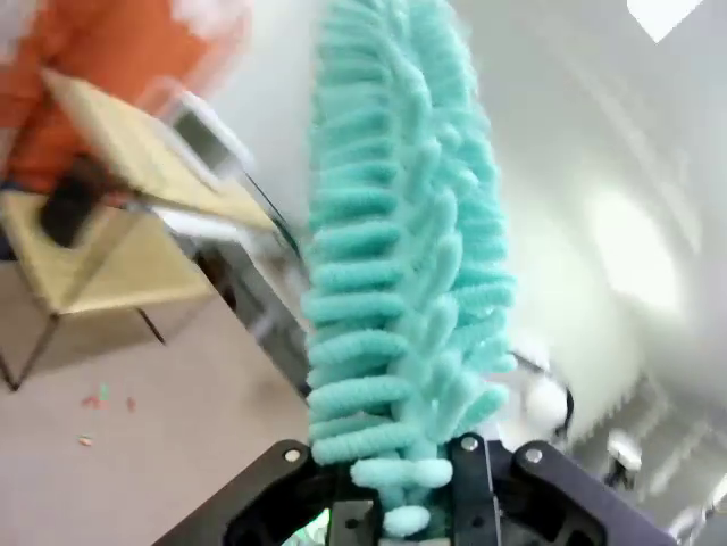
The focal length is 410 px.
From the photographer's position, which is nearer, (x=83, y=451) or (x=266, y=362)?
(x=83, y=451)

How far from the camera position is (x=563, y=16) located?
6.680 feet

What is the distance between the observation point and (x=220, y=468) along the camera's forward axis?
69.4 centimetres

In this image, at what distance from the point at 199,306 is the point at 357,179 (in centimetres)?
110.3

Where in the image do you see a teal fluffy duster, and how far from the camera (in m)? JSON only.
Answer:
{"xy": [398, 251], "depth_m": 0.106}

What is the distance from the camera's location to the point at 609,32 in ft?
6.074

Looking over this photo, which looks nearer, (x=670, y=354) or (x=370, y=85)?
(x=370, y=85)

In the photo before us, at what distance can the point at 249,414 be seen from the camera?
0.933 m

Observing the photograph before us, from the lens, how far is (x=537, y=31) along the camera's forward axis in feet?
7.522

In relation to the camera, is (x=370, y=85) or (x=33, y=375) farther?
(x=33, y=375)

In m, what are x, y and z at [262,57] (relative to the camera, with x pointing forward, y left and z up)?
(2.378, 0.731, 1.587)

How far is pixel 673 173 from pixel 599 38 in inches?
39.20

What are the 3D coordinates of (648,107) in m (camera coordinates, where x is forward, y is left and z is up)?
(1.978, -1.735, 1.171)

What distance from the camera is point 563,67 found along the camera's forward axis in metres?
2.330

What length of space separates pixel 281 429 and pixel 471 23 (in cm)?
315.1

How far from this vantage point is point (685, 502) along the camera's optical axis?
82.09 inches

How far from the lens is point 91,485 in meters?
0.416

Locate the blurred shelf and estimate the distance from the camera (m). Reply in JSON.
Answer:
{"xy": [113, 267], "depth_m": 0.515}

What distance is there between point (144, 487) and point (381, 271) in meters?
0.600
